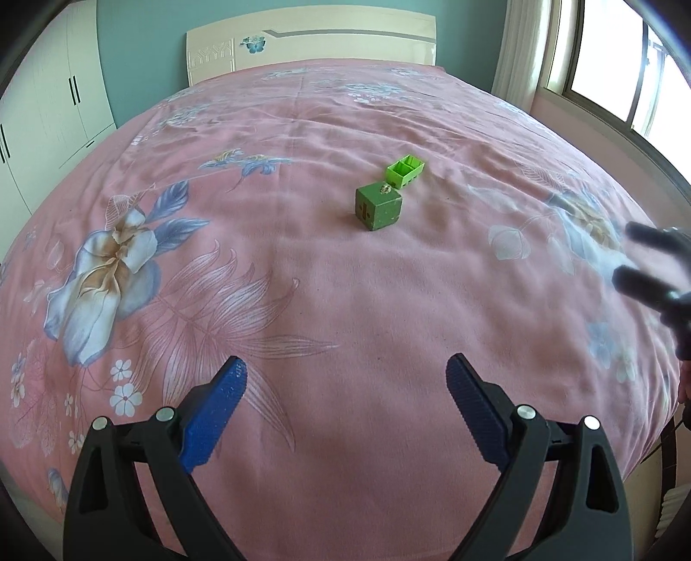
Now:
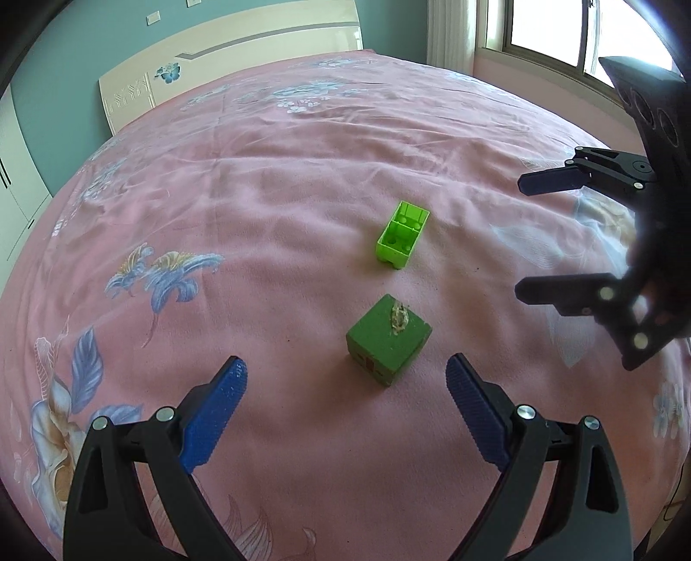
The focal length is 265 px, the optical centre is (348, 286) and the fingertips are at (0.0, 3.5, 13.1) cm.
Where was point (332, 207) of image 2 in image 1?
[367, 154]
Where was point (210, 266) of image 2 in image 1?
[286, 162]
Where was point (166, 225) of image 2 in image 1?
[255, 142]
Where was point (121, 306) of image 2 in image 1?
[215, 172]
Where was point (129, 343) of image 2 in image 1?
[215, 189]
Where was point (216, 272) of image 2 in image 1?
[290, 165]
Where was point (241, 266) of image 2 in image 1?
[305, 166]
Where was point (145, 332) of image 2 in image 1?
[231, 185]
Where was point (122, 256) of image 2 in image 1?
[216, 153]
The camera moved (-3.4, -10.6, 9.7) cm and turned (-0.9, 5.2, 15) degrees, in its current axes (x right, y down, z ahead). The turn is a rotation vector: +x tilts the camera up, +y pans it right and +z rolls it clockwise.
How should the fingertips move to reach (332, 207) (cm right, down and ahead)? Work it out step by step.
In image 1: (367, 154)
Lens distortion: too large to triangulate
Depth ≈ 20.5 cm
Right of the camera ≈ -1.3 cm
Down from the camera ≈ -6.3 cm
From the fingertips = (right, down, depth) − fingertips = (-1.3, -6.3, 20.5) − (0.0, 3.5, 13.1) = (-1.3, -9.8, 7.4) cm
Would the fingertips close on that exact spot? no
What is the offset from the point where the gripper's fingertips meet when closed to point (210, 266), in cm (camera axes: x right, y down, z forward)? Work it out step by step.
In image 1: (286, 162)
Lens distortion: too large to triangulate
Depth ≈ 17.0 cm
Right of the camera ≈ -9.8 cm
Down from the camera ≈ -1.5 cm
From the fingertips = (right, down, depth) − fingertips = (-9.8, -1.5, 17.0) − (0.0, 3.5, 13.1) = (-9.8, -5.0, 3.9) cm
Would the fingertips close on that exact spot? no
